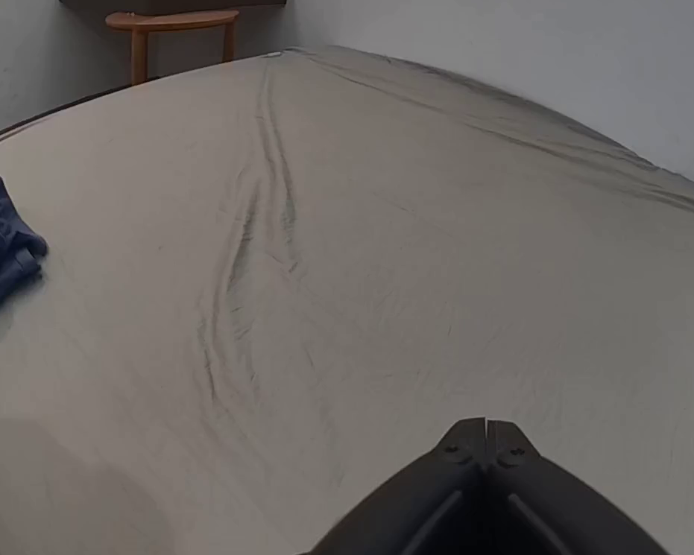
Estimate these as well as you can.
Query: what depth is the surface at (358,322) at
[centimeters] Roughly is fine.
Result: 44
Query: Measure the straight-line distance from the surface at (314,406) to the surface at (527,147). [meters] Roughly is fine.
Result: 0.79
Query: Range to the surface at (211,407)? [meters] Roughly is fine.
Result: 0.35
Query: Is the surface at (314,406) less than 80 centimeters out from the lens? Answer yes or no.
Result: Yes.
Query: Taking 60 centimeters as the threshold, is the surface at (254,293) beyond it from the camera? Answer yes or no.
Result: No.
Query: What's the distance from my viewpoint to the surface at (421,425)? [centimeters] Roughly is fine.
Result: 35
